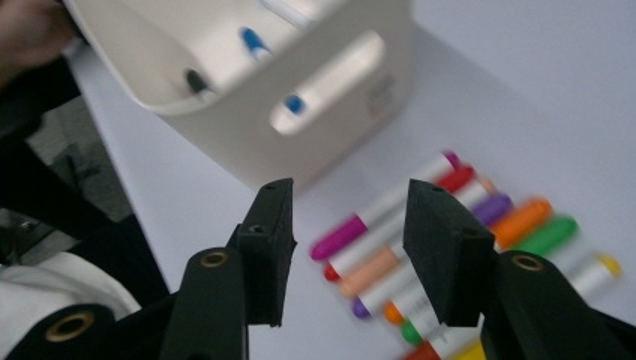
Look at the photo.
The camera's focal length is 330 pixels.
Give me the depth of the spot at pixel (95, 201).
Somewhere near 1.234 metres.
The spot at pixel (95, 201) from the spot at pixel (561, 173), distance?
Best guess: 1.434 metres.
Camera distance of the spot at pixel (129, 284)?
The depth is 0.382 metres.
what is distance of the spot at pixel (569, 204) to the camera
Depth: 0.229 metres.
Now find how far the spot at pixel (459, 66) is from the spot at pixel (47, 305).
Around 0.459 metres.
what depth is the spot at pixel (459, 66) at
0.295 metres.
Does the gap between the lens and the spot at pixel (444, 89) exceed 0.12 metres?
yes
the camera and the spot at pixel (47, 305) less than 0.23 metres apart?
no
